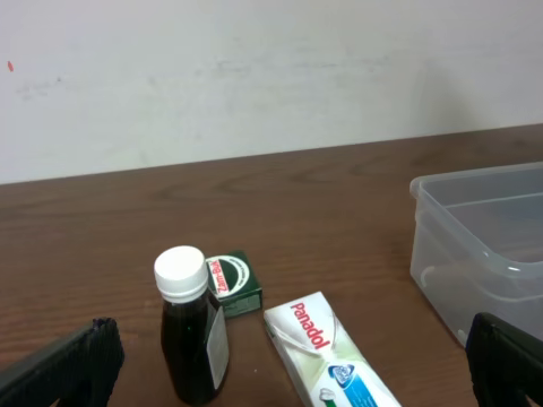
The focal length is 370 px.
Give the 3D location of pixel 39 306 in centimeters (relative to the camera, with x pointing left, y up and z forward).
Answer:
(21.4, -9.5, 34.3)

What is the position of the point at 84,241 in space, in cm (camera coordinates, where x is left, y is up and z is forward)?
(21.6, -4.4, 43.1)

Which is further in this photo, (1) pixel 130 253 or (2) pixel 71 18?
(2) pixel 71 18

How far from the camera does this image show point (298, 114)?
1.989 feet

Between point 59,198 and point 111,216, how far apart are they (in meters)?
0.109

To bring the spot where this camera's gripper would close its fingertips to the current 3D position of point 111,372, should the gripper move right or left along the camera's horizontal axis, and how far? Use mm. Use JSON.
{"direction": "left", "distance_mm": 43}

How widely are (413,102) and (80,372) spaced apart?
2.168 ft

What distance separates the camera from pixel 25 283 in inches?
14.67

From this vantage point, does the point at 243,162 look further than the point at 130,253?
Yes

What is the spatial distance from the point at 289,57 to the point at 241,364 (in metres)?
0.448

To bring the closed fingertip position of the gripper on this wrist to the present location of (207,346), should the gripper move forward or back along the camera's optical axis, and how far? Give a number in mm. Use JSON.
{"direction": "forward", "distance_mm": 134}

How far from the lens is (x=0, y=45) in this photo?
1.602 feet

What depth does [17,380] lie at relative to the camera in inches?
2.50

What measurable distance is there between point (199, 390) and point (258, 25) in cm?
47.8

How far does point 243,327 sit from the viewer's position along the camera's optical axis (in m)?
0.311

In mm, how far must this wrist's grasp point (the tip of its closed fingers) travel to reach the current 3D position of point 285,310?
199

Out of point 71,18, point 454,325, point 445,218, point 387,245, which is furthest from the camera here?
point 71,18

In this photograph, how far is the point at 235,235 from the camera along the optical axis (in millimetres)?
428

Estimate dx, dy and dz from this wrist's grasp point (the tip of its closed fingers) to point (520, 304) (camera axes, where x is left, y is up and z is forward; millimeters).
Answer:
(-157, -31, 133)

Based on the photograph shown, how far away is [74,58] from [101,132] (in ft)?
0.353

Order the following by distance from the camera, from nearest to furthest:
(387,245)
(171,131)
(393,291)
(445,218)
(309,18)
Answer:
1. (445,218)
2. (393,291)
3. (387,245)
4. (309,18)
5. (171,131)

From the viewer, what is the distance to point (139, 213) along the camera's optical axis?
48.2cm

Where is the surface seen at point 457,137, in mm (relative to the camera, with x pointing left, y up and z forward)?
(-347, 123, 669)

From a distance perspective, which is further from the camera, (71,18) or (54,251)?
(71,18)

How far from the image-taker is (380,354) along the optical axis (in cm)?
28.0

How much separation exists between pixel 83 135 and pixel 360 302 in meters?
0.471

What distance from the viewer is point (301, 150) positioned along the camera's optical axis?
64.0 cm
